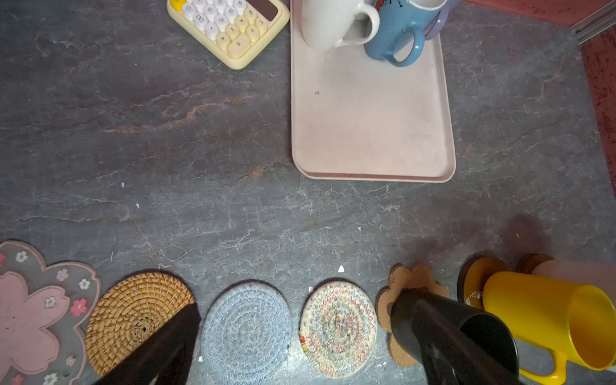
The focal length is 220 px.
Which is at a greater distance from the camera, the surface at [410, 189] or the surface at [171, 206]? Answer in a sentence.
The surface at [410, 189] is farther.
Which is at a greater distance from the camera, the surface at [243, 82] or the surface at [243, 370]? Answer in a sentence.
The surface at [243, 82] is farther.
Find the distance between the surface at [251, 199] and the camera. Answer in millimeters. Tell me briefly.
Close to 288 mm.
